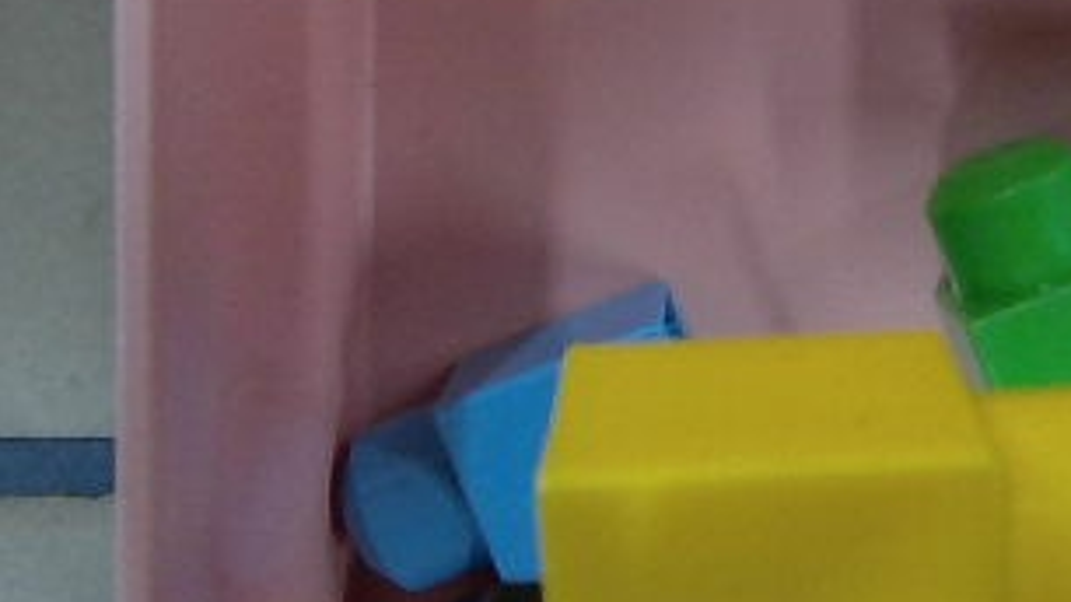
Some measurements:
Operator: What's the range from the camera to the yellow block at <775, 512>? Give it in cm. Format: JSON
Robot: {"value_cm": 14.2}
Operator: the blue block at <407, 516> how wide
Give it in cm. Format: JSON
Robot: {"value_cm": 1.9}
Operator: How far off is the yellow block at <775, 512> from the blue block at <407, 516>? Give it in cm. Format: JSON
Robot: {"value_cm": 12.6}
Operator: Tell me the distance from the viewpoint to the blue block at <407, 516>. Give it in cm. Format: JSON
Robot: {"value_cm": 25.0}
